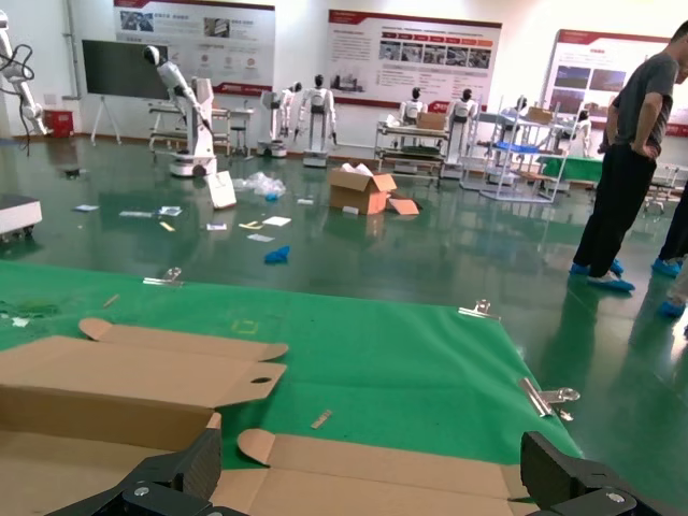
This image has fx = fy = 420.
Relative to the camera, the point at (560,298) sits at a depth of 287.6cm.
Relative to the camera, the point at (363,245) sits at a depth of 360.3cm.
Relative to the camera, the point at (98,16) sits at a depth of 591.2cm.
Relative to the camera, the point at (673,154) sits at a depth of 510.2cm.
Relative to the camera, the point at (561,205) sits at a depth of 541.8cm.
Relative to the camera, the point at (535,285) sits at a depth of 308.8cm.
